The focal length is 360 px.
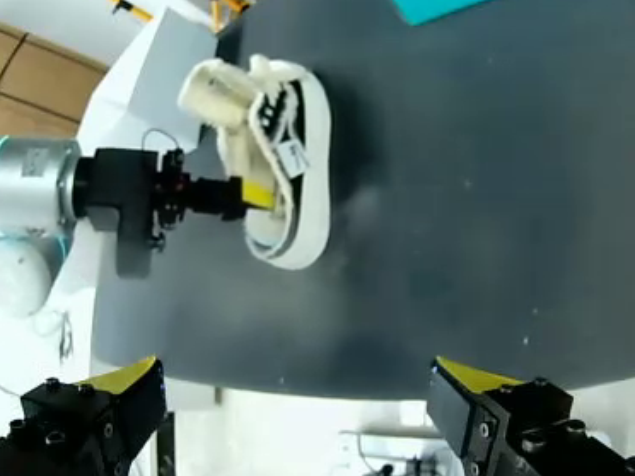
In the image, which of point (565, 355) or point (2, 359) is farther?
point (2, 359)

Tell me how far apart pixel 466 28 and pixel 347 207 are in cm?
23.0

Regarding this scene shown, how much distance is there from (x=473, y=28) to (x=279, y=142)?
0.771 feet

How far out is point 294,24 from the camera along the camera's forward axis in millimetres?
497

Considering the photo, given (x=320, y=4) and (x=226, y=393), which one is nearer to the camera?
(x=320, y=4)

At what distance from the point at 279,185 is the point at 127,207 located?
0.448 ft

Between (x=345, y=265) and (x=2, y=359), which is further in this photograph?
(x=2, y=359)

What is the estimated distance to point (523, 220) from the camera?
0.781 ft

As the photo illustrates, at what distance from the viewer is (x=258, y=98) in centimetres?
32.7

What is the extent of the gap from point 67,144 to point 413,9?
372mm

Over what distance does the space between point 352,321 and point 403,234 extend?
86 millimetres

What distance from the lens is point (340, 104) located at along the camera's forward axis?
38.5 cm

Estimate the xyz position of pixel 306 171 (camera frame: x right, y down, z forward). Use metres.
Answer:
(-0.010, -0.061, 0.327)

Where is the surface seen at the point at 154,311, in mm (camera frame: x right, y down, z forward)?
(-255, 115, 520)

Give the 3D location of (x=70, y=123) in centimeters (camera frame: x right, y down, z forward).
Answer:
(-109.2, -51.6, 128.2)

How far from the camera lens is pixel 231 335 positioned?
39.6cm

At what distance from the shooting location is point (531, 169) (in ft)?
0.793

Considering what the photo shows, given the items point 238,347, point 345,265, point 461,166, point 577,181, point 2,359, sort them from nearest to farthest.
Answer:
point 577,181 < point 461,166 < point 345,265 < point 238,347 < point 2,359

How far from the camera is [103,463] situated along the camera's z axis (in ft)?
0.204

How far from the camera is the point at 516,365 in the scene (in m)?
0.214

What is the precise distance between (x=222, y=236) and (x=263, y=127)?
182mm

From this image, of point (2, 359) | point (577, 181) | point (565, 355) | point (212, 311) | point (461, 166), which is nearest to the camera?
point (565, 355)

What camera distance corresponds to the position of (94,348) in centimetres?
66.2
